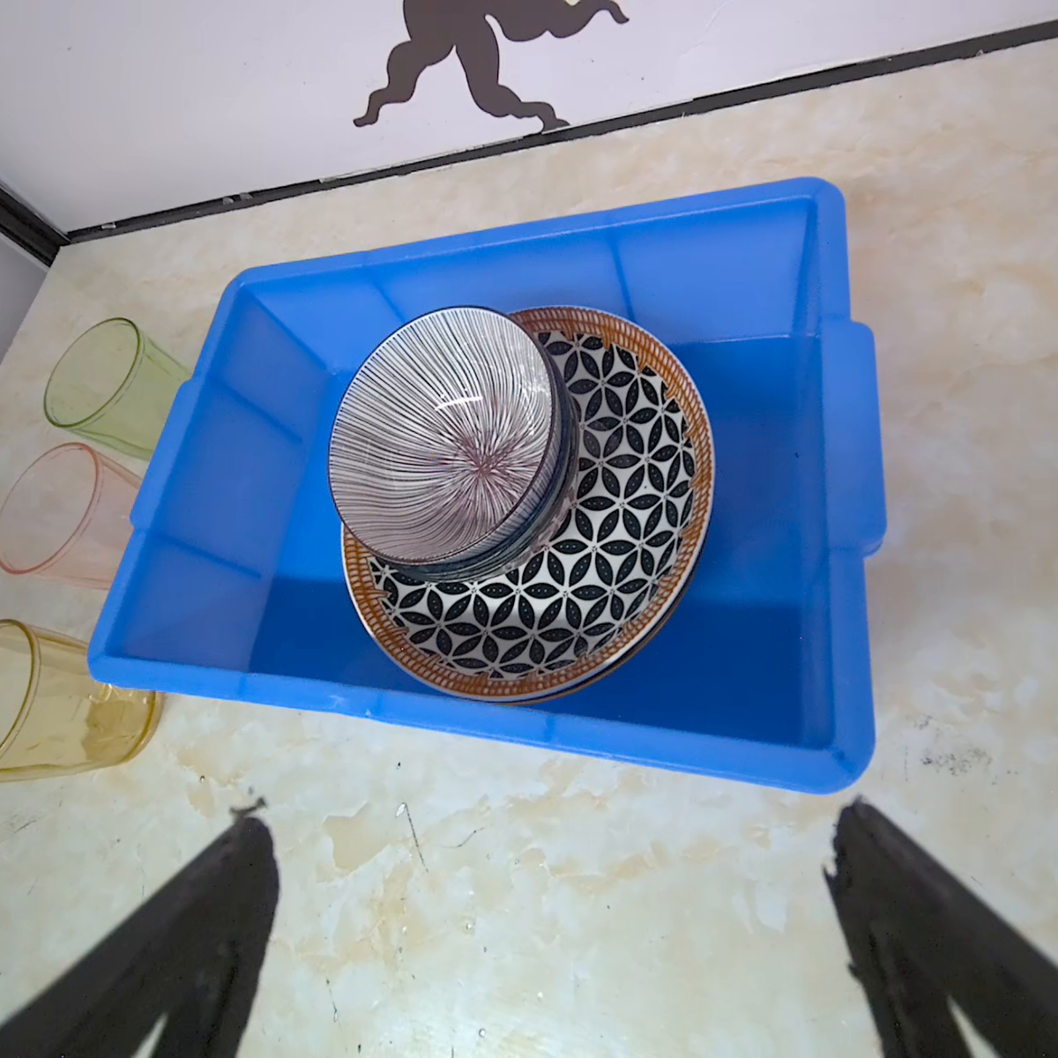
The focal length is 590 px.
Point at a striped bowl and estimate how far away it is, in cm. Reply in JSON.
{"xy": [446, 448], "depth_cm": 30.6}
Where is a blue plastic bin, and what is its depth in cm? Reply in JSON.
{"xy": [767, 460], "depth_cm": 32.7}
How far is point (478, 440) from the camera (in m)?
0.303
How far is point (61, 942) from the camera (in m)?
0.361
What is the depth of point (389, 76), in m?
0.505
